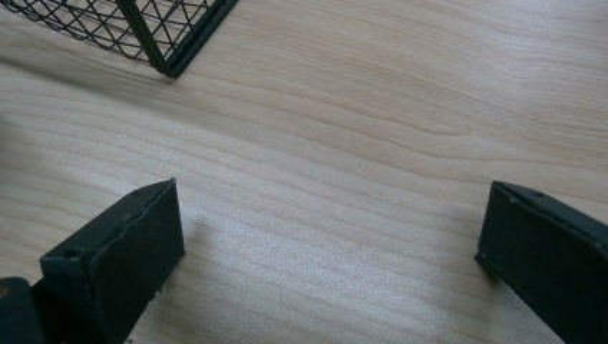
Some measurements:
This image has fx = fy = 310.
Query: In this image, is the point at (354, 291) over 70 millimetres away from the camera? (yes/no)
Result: yes
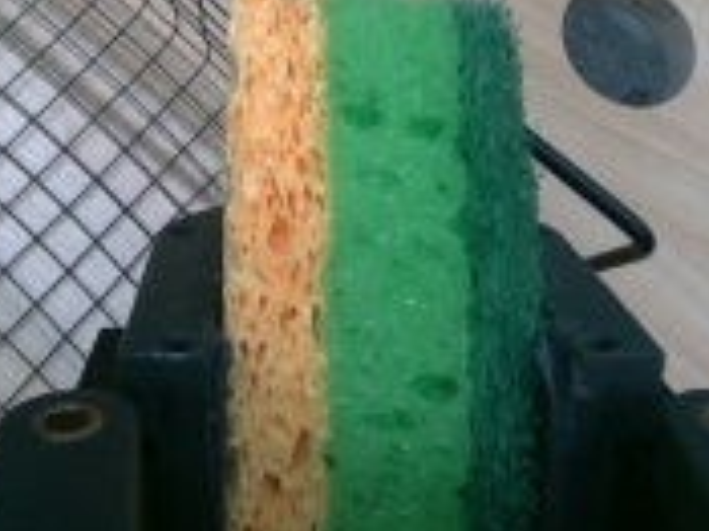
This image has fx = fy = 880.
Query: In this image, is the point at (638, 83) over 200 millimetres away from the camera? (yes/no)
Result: yes
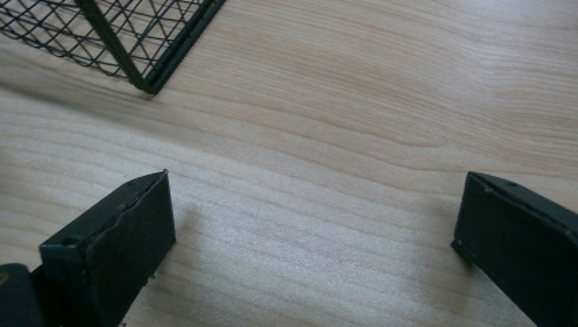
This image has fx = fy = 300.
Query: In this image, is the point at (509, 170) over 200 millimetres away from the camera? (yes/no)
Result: no
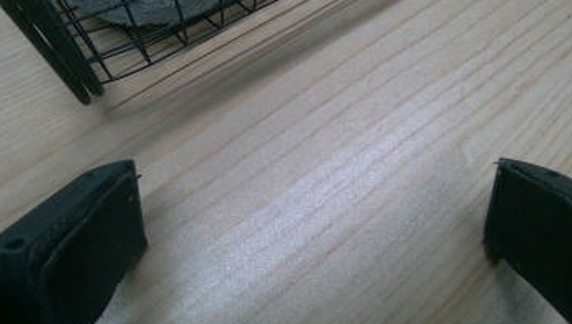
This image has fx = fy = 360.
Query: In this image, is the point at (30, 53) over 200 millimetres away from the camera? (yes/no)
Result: no
